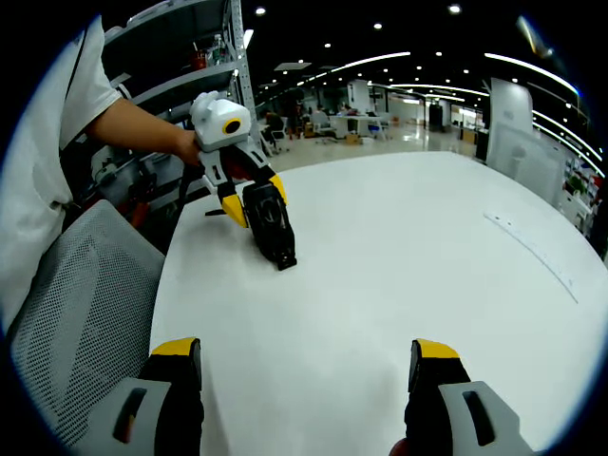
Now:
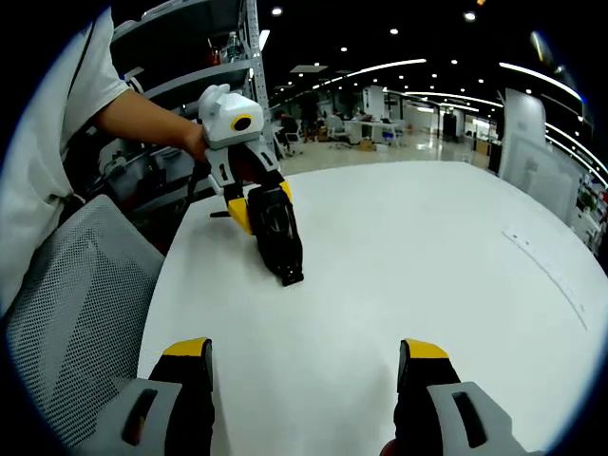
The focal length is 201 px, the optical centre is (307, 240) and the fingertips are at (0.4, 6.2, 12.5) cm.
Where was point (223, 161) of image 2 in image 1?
[216, 162]
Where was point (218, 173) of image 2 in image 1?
[212, 173]
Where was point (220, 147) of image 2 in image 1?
[213, 150]
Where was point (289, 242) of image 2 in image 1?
[282, 232]
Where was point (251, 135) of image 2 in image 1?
[240, 136]
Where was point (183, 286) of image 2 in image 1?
[183, 284]
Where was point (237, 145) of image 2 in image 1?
[228, 147]
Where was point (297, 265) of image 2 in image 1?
[290, 251]
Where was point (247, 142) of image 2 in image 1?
[237, 143]
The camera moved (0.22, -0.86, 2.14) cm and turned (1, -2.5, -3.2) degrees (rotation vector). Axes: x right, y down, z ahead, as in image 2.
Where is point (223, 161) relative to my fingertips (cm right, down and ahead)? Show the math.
Match in image 1: (216, 162)
Lens distortion: too large to triangulate
Depth by eye ≈ 24.6 cm
Right of the camera ≈ -11.6 cm
Down from the camera ≈ -11.0 cm
Offset = (right, down, depth) - fingertips = (-11.6, -11.0, 24.6) - (0.4, 6.2, 12.5) = (-12.0, -17.2, 12.1) cm
Would the fingertips close on that exact spot? no
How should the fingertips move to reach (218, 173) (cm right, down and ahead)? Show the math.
Match in image 1: (212, 173)
Lens distortion: too large to triangulate
Depth by eye ≈ 24.4 cm
Right of the camera ≈ -12.0 cm
Down from the camera ≈ -9.2 cm
Offset = (right, down, depth) - fingertips = (-12.0, -9.2, 24.4) - (0.4, 6.2, 12.5) = (-12.4, -15.4, 11.9) cm
Would the fingertips close on that exact spot? no
